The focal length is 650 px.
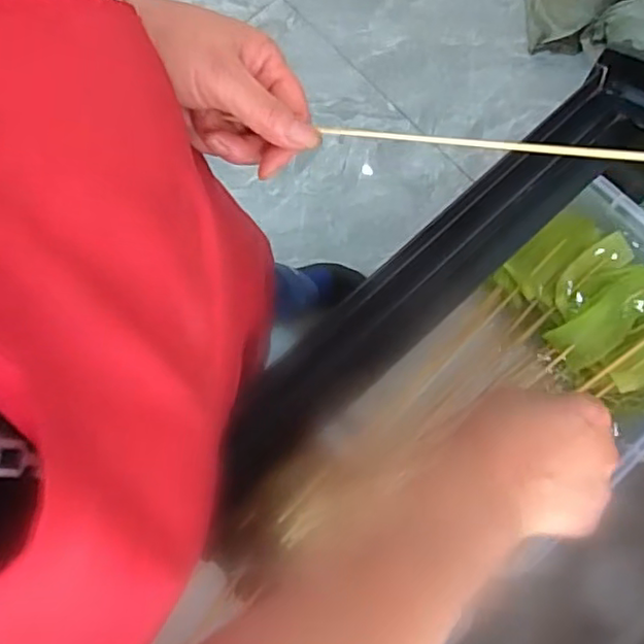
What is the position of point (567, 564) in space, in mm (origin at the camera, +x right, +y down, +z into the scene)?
(199, 193, 540)

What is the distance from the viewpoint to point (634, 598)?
1.708 ft

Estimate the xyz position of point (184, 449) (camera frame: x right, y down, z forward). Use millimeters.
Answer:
(-49, 45, 241)

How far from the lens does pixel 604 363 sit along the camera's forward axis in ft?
1.47

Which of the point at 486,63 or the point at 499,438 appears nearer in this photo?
the point at 499,438

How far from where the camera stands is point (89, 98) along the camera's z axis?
8.16 inches

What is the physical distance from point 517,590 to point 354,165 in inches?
35.33

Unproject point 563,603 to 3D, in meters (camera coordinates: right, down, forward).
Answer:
(0.194, 0.223, 0.540)

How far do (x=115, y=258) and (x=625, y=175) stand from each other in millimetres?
372

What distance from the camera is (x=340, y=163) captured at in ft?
4.18

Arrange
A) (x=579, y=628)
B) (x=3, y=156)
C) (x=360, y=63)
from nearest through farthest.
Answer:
1. (x=3, y=156)
2. (x=579, y=628)
3. (x=360, y=63)

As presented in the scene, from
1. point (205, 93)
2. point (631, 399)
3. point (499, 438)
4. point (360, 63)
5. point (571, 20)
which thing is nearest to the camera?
point (205, 93)

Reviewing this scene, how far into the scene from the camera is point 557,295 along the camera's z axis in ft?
1.53

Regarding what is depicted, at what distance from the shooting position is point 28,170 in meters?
0.19

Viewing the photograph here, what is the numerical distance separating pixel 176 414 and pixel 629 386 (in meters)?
0.33

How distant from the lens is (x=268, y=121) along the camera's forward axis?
311mm

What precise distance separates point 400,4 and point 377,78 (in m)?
0.19

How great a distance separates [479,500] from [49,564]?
0.746ft

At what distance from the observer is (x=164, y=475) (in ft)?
0.74

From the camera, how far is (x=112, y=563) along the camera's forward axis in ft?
0.61

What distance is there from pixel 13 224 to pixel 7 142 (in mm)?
24

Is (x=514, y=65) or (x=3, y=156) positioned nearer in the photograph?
(x=3, y=156)

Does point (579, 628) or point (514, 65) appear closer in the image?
point (579, 628)
